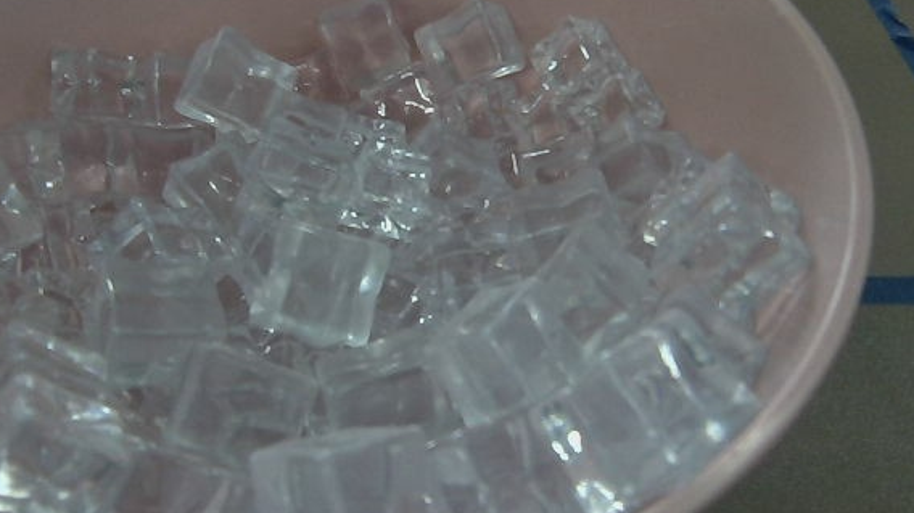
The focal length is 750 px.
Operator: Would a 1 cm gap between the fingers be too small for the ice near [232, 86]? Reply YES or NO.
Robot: YES
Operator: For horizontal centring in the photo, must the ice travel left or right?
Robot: right
